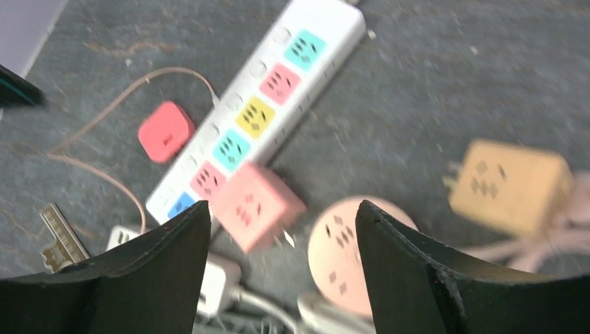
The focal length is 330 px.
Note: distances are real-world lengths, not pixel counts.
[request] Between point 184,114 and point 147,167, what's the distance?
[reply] 85 mm
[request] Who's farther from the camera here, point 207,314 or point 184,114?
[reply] point 184,114
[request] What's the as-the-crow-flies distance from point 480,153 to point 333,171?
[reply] 132 mm
